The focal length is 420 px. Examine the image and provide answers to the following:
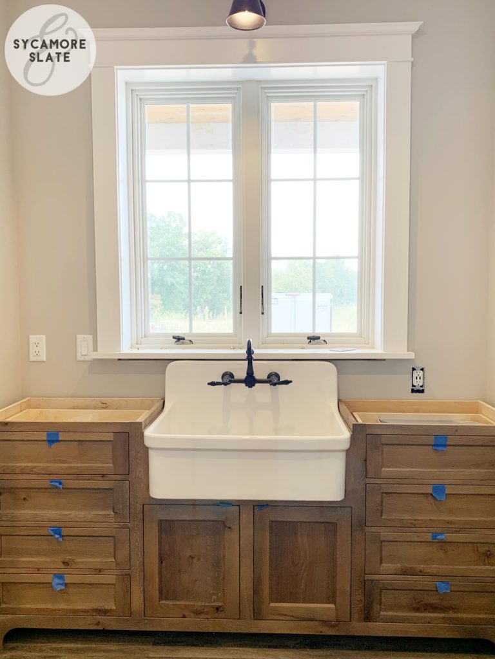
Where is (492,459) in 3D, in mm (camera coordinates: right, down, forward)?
(893, 473, 1539)

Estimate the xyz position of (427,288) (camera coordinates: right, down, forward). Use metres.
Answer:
(0.80, -0.18, 1.88)

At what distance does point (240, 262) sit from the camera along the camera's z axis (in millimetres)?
2059

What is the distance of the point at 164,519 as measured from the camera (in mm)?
1593

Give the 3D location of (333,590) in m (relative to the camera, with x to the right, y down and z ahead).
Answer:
(0.32, 0.98, 1.58)

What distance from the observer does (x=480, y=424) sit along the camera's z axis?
5.61ft

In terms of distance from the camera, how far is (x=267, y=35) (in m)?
1.79

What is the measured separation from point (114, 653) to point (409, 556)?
117 cm

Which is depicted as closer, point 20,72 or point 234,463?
point 234,463

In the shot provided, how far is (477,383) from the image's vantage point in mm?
1890

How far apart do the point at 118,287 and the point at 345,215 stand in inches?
44.2

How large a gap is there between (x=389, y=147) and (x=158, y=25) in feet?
3.69

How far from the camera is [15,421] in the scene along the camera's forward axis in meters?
1.67

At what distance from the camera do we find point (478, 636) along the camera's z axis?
1567mm

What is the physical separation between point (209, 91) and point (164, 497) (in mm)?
1803

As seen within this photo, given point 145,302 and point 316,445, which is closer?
point 316,445

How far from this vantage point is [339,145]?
2018mm

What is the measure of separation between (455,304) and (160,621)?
177 cm

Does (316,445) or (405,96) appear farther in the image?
(405,96)

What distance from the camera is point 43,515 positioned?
1611mm

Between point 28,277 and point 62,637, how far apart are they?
1.52 metres
